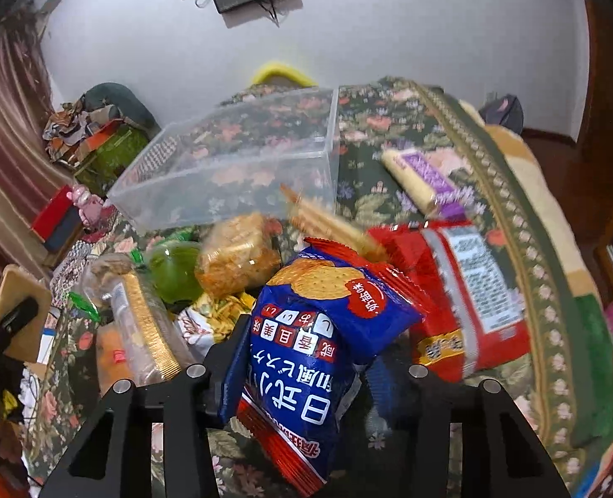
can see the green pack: yes
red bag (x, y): <462, 291>
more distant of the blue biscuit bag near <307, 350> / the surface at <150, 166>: surface at <150, 166>
